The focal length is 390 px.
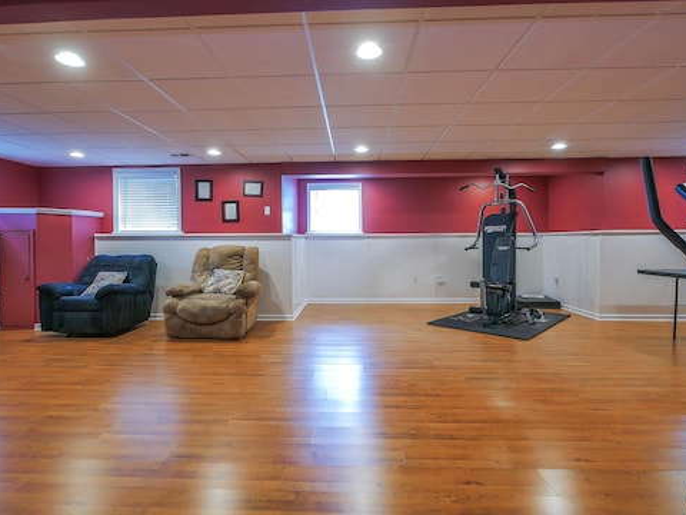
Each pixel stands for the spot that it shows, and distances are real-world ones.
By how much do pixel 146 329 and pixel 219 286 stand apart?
1.07 metres

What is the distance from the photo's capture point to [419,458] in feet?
6.39

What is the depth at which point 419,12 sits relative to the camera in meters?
2.09

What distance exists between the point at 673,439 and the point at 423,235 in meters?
4.73

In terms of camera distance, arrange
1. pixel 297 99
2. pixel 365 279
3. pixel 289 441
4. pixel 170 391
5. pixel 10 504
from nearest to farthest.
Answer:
pixel 10 504 → pixel 289 441 → pixel 170 391 → pixel 297 99 → pixel 365 279

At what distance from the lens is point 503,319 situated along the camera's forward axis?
15.9ft

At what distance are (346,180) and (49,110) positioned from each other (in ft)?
14.8

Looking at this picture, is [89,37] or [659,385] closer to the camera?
[89,37]

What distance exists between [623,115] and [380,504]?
4.17 meters

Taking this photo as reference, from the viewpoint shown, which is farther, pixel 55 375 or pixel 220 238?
pixel 220 238

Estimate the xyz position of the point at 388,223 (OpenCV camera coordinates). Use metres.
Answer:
(0.82, -0.61, 7.12)

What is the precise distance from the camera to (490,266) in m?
5.21

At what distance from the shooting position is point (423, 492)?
1.69m

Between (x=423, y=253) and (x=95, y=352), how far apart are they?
485 cm

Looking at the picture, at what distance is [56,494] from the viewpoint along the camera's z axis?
1674 millimetres

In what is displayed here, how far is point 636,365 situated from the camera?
11.0 ft

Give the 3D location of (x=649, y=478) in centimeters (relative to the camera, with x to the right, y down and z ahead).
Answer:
(140, 101, 180)

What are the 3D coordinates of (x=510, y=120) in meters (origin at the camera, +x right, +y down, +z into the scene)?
(1.71, -1.39, 3.99)

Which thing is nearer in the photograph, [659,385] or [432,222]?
[659,385]

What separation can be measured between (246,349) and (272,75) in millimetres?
2526

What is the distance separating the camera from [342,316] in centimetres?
556

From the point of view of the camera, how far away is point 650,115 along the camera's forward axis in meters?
3.84

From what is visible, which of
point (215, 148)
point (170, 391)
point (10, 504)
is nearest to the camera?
point (10, 504)
